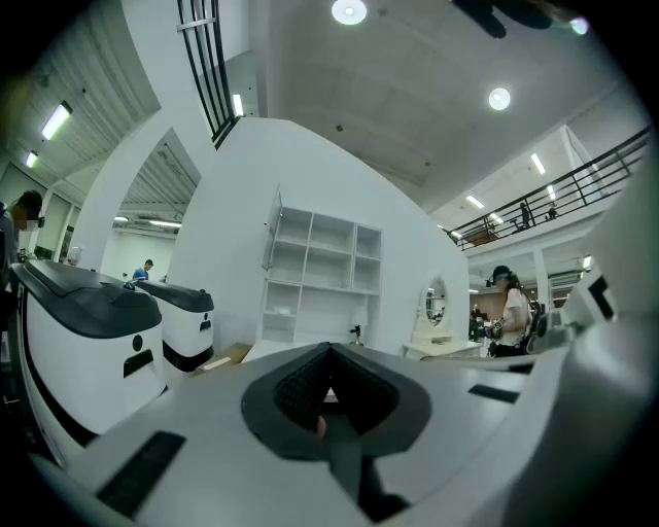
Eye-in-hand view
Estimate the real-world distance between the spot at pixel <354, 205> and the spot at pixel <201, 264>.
Approx. 6.0 feet.
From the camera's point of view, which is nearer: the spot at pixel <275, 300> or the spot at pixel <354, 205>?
The spot at pixel <275, 300>.
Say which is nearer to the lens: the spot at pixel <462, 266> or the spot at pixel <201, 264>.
The spot at pixel <201, 264>.
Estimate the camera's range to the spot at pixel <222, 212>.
Approx. 4.9 feet.
